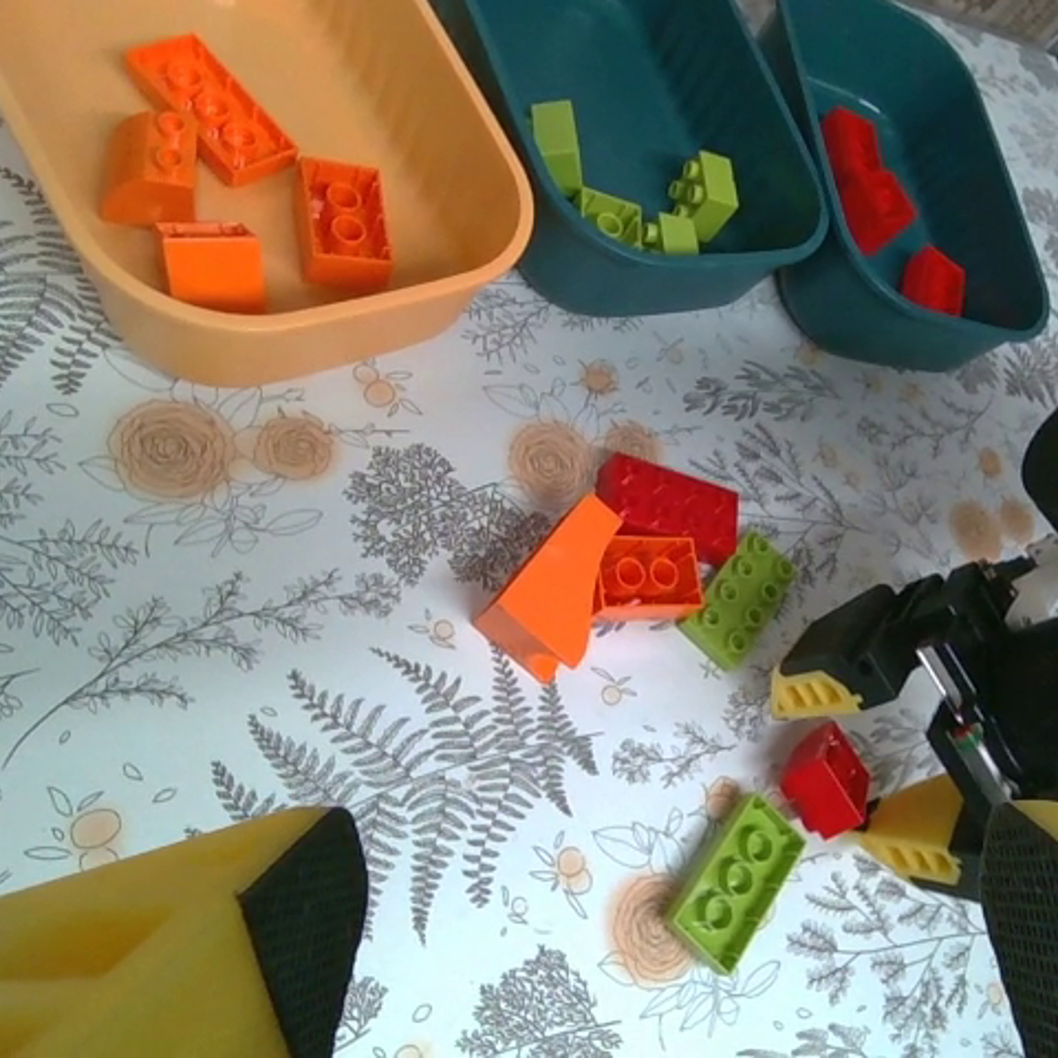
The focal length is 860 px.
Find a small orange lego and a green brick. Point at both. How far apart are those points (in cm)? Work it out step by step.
Small orange lego: at (150, 164), depth: about 30.8 cm
Green brick: at (728, 893), depth: about 33.4 cm
Gap in the image plane: about 34.6 cm
Depth gap = 33.4 - 30.8 = 2.6 cm
Total distance = sqrt(gap in the image plane^2 + depth gap^2) = sqrt(34.6^2 + 2.6^2) = 34.7 cm
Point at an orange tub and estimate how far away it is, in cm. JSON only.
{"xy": [362, 78], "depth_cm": 39.0}
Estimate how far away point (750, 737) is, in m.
0.38
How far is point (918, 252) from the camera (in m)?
0.54
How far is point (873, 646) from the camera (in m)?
0.31
